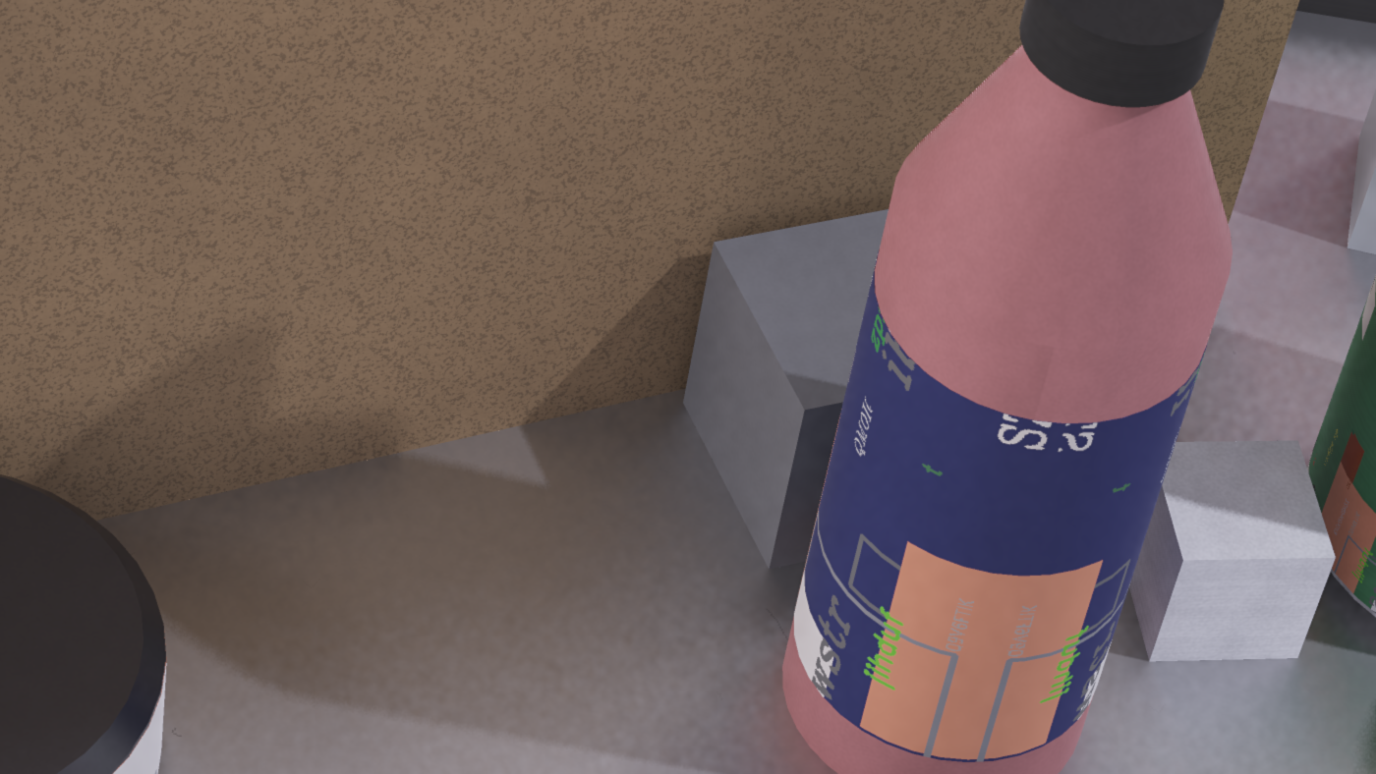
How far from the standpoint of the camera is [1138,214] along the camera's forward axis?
64.1 centimetres

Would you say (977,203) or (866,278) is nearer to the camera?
(977,203)

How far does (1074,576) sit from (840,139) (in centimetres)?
11.4

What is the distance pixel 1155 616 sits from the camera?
0.764 meters

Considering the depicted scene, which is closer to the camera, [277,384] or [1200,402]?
[277,384]

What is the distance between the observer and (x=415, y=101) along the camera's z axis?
0.710 metres

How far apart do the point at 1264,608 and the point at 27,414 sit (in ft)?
0.763

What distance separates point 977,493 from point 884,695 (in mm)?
58

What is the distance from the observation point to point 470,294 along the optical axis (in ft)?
2.472

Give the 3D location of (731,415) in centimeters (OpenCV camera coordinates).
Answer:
(0.8, 0.6, 77.4)

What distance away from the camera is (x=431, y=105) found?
712mm

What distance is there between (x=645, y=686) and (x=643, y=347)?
0.243 ft

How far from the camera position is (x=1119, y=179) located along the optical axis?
2.092ft

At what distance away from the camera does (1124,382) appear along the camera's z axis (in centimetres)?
65.7

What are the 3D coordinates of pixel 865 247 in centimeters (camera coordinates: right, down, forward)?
(3.4, -2.7, 77.0)

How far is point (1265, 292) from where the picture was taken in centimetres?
84.2

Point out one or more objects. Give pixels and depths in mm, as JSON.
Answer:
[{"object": "bottle", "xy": [1013, 401], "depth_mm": 658}]
